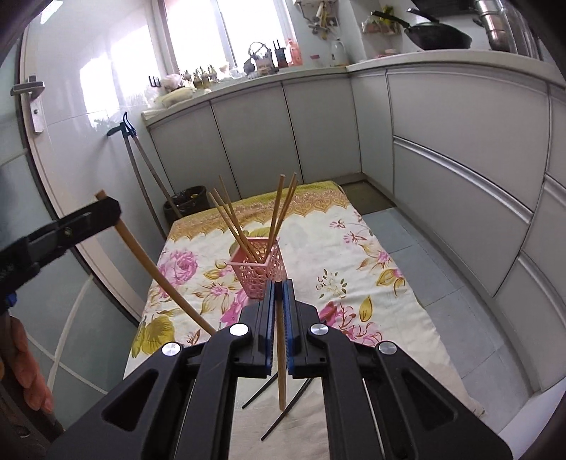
So how far away from us is point column 196, row 121 in this picture in metres? No need to be exact.
=> 1.03 m
So how far away from us is point column 348, row 232 in this picture in metres? No need to be exact.
=> 0.52 m
So how far away from us is point column 176, row 157 in this picture in metres? No need to be exact.
=> 1.12 m
So how far away from us is point column 117, row 183 in this picture in metres? No need to be exact.
=> 0.70 m
So how far away from us is point column 402, row 323 in this picture in metres? No need to be exact.
=> 0.29 m
So how far away from us is point column 351, row 392 in this picture in metres? No need to be exact.
=> 0.05 m
